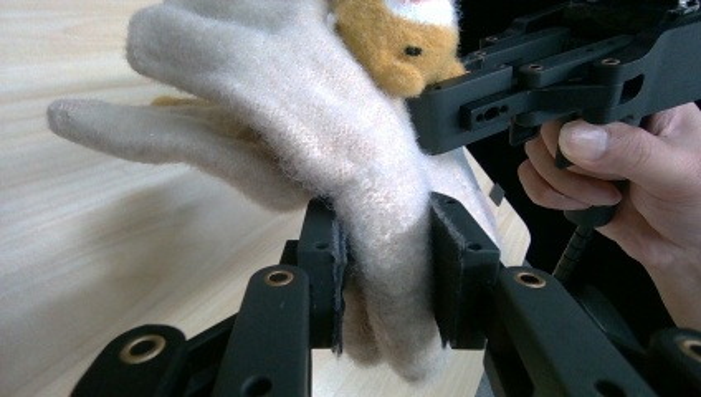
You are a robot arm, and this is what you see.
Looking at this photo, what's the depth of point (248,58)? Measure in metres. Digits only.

0.109

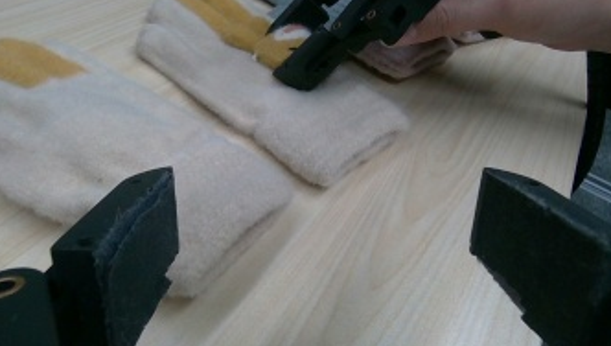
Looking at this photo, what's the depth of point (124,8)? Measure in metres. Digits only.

0.287

